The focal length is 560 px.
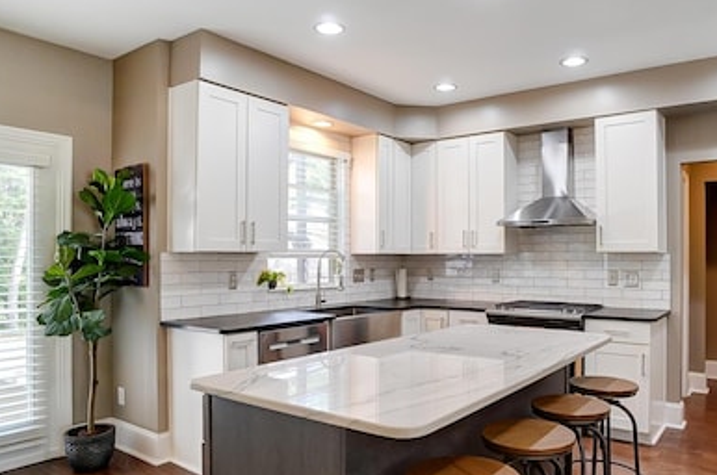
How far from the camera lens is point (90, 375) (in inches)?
158

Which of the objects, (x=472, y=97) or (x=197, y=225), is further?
(x=472, y=97)

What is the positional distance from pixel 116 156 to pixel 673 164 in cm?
432

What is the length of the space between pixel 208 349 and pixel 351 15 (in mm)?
2202

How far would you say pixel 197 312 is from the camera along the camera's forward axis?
13.3 ft

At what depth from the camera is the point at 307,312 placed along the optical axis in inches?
173

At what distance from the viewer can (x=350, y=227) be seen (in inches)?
213

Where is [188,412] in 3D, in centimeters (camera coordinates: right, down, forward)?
(-109, 114, 363)

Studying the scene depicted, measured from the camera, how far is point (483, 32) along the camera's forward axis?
144 inches

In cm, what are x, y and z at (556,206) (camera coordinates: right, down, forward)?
(167, -25, 467)

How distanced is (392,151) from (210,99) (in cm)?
208

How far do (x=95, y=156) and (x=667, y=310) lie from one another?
14.7 ft

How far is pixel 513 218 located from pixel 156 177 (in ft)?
9.43

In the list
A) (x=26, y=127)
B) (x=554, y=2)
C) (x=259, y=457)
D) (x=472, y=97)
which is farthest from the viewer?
(x=472, y=97)

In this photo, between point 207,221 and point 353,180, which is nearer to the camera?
point 207,221

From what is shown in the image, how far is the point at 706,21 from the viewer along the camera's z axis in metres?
3.41

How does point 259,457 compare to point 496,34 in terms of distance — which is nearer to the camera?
point 259,457

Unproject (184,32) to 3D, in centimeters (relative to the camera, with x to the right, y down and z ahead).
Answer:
(-110, -130, 381)

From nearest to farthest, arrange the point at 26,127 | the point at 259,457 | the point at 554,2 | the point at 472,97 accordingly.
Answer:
1. the point at 259,457
2. the point at 554,2
3. the point at 26,127
4. the point at 472,97

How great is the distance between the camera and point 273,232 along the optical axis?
4180 millimetres

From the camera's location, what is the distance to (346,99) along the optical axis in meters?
4.84

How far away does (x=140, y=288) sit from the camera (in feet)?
12.8

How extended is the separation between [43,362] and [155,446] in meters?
0.92
